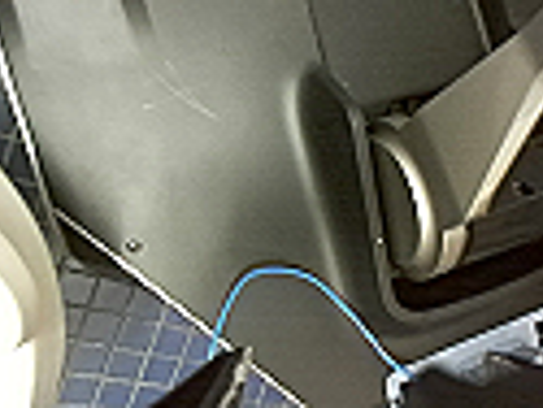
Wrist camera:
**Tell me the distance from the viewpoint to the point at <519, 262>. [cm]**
35.3 cm.

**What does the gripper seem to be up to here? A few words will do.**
Possibly handling a thin cable

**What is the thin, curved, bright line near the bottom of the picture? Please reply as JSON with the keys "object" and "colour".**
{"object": "thin cable or cord", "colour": "blue"}

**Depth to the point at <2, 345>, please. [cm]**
17.6 cm.

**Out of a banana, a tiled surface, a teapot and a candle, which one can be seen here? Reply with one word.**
Tiles

